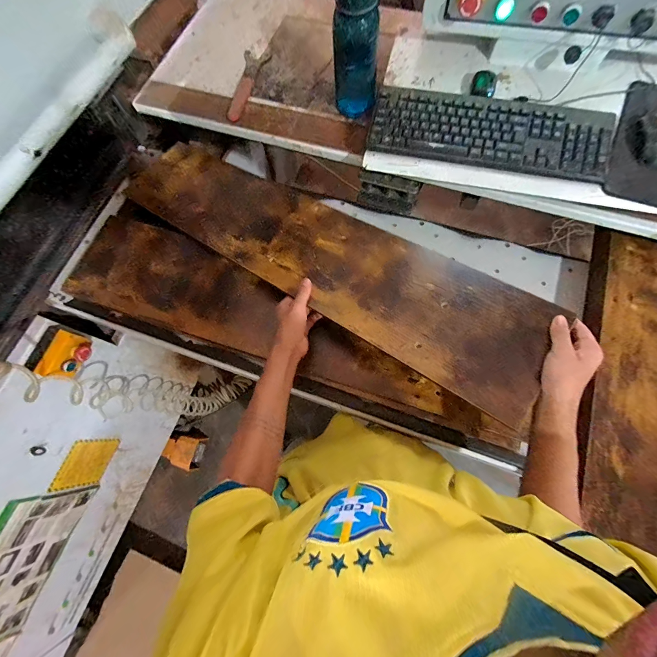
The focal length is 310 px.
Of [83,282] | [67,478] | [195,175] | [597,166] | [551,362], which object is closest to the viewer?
[551,362]

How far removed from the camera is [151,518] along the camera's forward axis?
1419mm

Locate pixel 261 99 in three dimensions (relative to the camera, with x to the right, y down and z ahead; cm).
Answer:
(-15.7, -53.5, 72.2)

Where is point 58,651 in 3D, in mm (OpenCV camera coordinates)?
(-910, 1088, 1042)

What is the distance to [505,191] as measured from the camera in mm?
590

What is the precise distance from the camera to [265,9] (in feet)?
2.61

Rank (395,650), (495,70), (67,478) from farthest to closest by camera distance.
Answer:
(67,478) → (495,70) → (395,650)

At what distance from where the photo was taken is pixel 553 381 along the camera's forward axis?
1.450 ft

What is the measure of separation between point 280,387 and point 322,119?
593 millimetres

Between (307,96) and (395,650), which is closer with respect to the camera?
(395,650)

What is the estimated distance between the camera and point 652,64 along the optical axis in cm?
56.0

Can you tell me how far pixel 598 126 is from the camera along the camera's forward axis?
0.55m

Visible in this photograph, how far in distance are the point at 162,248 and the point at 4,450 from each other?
61.2cm

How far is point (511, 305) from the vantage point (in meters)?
0.51

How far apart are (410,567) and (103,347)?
1037mm

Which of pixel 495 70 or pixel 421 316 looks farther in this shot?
pixel 495 70

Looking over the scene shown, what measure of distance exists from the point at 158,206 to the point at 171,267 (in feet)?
0.57

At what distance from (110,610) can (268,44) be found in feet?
6.53

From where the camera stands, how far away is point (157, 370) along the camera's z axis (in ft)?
3.81

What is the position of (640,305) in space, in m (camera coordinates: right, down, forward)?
(0.597, -0.043, 0.593)

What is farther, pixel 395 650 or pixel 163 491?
pixel 163 491

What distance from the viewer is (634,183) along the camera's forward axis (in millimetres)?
543

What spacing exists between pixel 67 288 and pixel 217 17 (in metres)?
0.78
